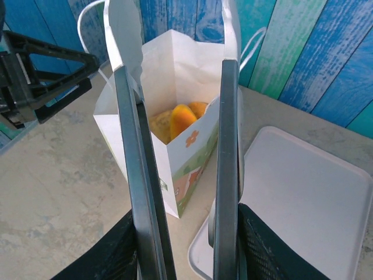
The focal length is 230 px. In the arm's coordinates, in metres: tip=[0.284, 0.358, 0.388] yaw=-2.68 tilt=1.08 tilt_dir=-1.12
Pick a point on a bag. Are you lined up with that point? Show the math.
Bag: pixel (192, 158)
Spot straight below the gripper: (188, 274)
Error right in the picture: about 0.006 m
Error up in the picture: about 0.135 m
Picture right, in the arm's axes = (cos(yaw), sin(yaw)) = (cos(-2.68), sin(-2.68)) = (-0.895, -0.445)
Picture up, in the arm's axes = (-sin(yaw), cos(yaw)) = (0.445, -0.895)
Move = error right * picture right + error up * picture up = 0.006 * (-0.895, -0.445) + 0.135 * (0.445, -0.895) = (0.055, -0.123) m
New position = tip + move = (0.284, 0.358) + (0.055, -0.123) = (0.339, 0.235) m
Length of the move = sqrt(0.055^2 + (-0.123)^2) = 0.135 m
Lined up (within 0.02 m)? 0.135 >= 0.02, so no
